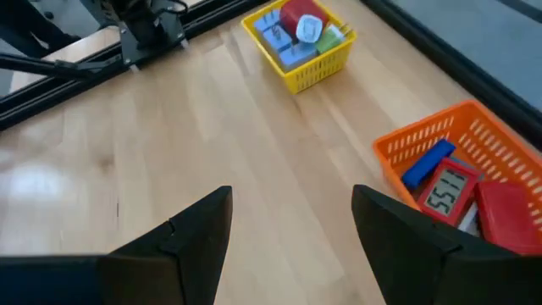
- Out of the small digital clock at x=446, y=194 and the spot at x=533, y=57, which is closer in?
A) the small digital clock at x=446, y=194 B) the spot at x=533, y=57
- A) the small digital clock at x=446, y=194
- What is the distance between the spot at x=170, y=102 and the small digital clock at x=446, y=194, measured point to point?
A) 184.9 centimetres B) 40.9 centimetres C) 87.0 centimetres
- B) 40.9 centimetres
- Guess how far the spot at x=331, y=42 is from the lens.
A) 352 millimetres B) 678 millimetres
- A) 352 millimetres
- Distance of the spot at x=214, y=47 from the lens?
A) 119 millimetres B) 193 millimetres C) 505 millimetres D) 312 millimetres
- C) 505 millimetres
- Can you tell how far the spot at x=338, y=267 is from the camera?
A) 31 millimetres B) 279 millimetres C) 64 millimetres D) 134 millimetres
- B) 279 millimetres
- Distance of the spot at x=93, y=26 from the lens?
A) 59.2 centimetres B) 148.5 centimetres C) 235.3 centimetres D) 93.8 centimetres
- C) 235.3 centimetres
